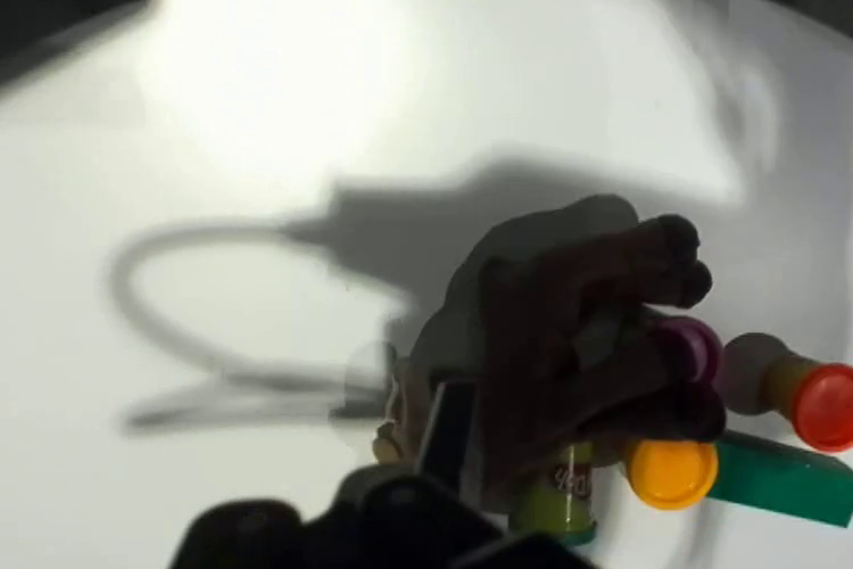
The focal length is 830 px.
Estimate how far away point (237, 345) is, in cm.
44.1
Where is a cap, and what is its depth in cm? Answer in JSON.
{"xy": [669, 466], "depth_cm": 45.3}
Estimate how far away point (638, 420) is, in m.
0.425
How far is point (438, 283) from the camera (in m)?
0.458
